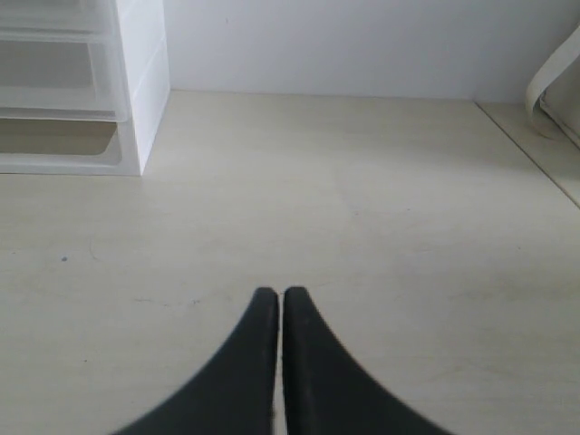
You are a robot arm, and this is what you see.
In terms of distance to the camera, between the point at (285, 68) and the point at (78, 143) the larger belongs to the point at (285, 68).
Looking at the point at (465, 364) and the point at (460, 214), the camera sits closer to the point at (465, 364).
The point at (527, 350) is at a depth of 12.4 inches.
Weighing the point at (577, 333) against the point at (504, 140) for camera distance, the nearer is the point at (577, 333).
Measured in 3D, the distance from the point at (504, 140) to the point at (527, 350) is 13.7 inches.
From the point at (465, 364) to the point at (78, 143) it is 17.2 inches.
